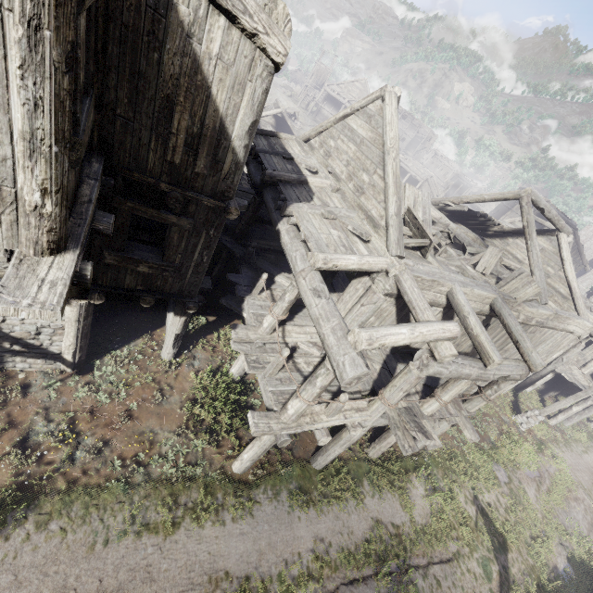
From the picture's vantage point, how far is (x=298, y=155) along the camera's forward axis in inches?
456

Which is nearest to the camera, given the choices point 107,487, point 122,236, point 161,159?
point 161,159

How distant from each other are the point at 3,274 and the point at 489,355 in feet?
30.2

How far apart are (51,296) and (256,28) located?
422 centimetres

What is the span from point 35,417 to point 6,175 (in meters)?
6.42

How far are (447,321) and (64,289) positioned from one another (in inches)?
256

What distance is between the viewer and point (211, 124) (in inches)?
183

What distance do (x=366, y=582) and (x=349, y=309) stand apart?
6797 millimetres

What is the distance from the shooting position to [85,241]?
3.41m

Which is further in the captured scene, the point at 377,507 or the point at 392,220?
the point at 377,507

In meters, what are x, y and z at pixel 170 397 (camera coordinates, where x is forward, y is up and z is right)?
(8.23, -2.79, -3.49)

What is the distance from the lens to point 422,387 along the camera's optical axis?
9.51 metres

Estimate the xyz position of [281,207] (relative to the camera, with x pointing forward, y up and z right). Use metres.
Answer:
(8.56, 2.58, -0.44)

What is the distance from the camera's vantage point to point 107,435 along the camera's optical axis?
23.0 feet

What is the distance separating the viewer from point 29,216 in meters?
2.68

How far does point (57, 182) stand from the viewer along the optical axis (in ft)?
8.62

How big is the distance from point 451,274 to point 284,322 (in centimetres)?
528

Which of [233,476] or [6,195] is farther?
[233,476]

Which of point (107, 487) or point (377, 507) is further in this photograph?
point (377, 507)

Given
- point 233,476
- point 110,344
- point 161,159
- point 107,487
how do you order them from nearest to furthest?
point 161,159, point 107,487, point 233,476, point 110,344

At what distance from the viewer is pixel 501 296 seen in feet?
32.8

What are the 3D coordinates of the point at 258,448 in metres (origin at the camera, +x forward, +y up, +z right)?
(7.02, -3.61, -0.91)

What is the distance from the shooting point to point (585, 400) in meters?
17.5
